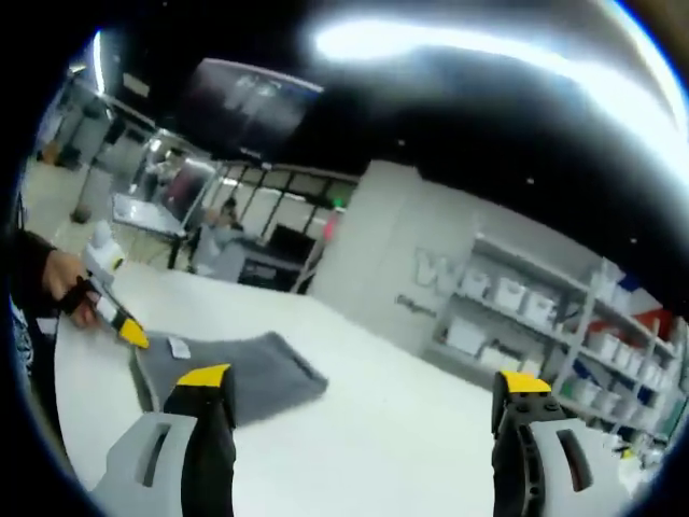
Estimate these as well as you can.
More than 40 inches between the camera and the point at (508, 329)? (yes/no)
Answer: Yes
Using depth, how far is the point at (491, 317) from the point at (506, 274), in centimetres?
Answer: Approx. 54.7 centimetres
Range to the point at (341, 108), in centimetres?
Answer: Approx. 245.0 centimetres
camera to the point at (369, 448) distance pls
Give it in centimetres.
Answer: Approx. 29.2 centimetres
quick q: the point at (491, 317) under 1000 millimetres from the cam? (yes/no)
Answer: No
